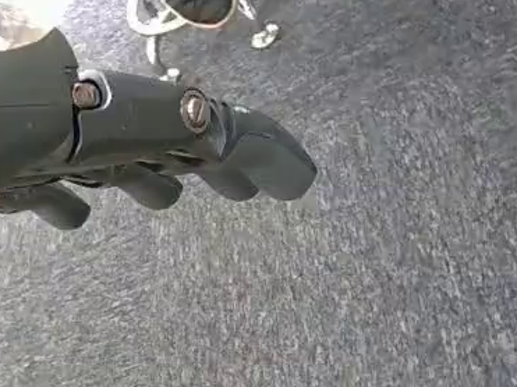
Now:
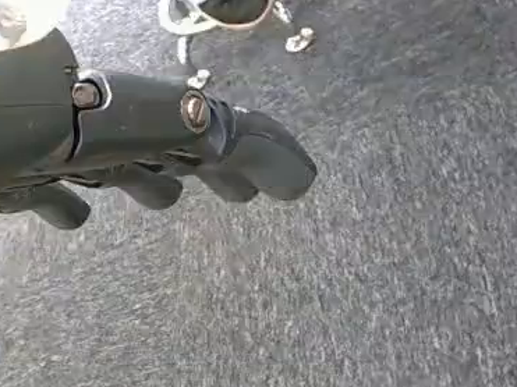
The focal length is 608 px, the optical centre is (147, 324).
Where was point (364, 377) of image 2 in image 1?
[336, 363]
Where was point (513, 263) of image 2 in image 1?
[473, 247]
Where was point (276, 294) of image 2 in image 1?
[250, 286]
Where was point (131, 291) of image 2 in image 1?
[110, 289]
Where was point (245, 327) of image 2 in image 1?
[221, 320]
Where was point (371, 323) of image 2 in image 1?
[341, 310]
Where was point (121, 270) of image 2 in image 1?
[100, 269]
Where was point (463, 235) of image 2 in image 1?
[426, 222]
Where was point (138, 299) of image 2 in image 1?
[117, 297]
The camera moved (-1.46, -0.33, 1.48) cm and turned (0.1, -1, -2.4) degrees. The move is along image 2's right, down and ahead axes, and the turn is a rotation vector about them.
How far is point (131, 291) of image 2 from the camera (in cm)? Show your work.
In image 1: (110, 289)
Lens distortion: small
Corrected for the turn = (110, 289) rotated by (-0.1, 1, 2.4) degrees = (122, 289)
Disparity in x = 122 - 131 = -9 px, too small to triangulate
Estimated depth: about 89.3 cm
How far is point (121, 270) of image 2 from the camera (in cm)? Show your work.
In image 1: (100, 269)
Lens distortion: small
Corrected for the turn = (100, 269) rotated by (-0.1, 1, 2.4) degrees = (113, 268)
Disparity in x = 113 - 121 = -8 px, too small to triangulate
Estimated depth: about 92.8 cm
